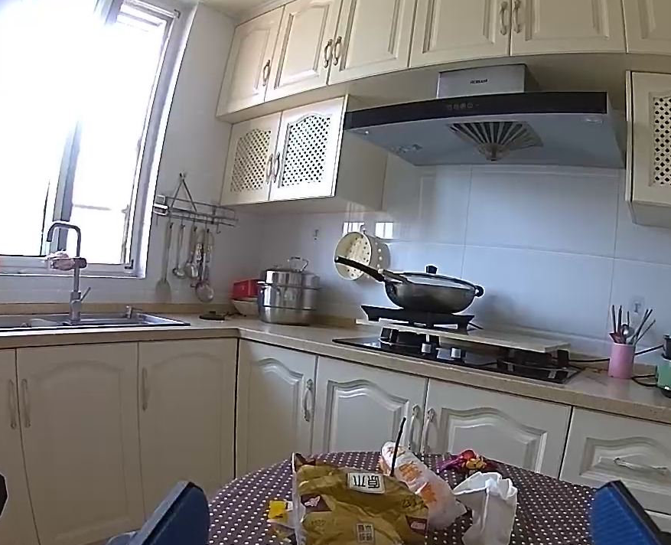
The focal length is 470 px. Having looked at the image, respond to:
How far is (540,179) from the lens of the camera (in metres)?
1.66

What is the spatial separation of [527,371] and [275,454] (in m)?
0.93

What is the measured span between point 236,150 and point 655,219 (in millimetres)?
1911

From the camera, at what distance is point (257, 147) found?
7.343 ft

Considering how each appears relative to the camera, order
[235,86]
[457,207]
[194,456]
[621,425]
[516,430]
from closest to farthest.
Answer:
[621,425]
[516,430]
[194,456]
[457,207]
[235,86]

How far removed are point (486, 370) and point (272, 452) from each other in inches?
34.06

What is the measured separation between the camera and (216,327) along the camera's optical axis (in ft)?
5.56

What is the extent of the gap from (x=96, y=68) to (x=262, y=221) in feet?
4.02

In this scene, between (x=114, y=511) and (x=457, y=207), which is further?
(x=457, y=207)

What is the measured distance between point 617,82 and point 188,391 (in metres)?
1.80

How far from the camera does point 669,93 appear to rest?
1102mm

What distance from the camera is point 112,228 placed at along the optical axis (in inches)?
80.51

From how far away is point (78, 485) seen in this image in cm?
123.9

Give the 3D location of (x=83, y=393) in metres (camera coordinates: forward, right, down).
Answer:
(1.277, -0.789, 0.332)

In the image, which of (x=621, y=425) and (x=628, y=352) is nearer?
(x=621, y=425)

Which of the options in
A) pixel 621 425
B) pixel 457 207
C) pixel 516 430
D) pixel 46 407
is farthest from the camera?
pixel 457 207

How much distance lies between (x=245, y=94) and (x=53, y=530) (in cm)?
197.9

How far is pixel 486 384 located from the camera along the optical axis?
113.9 centimetres

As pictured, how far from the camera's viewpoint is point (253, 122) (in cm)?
228.1

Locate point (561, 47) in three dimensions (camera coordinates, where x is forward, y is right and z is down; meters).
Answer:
(1.227, 0.655, -0.729)

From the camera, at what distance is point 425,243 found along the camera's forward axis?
194.6 cm

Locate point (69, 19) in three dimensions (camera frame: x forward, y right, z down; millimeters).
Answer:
(1725, -1264, -1225)
